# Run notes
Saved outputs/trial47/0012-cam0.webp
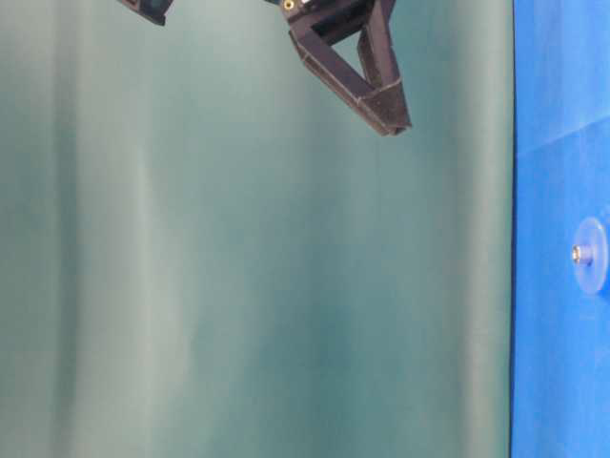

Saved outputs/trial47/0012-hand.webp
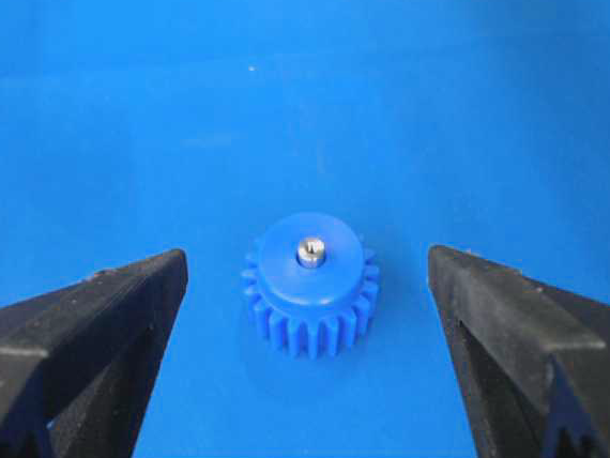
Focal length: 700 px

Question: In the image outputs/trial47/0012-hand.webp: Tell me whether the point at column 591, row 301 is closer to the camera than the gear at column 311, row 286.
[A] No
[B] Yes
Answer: [B] Yes

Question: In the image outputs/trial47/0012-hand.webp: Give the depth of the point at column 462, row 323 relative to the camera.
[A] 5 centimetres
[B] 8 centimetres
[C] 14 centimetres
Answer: [C] 14 centimetres

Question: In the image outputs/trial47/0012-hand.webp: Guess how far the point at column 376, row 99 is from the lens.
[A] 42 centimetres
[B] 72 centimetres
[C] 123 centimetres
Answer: [A] 42 centimetres

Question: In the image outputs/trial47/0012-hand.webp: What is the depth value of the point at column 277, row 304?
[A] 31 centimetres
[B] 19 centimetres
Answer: [A] 31 centimetres

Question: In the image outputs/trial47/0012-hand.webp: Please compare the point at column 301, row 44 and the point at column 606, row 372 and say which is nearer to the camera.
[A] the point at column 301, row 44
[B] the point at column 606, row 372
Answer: [B] the point at column 606, row 372

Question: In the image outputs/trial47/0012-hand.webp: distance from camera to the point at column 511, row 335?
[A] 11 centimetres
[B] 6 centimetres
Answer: [A] 11 centimetres

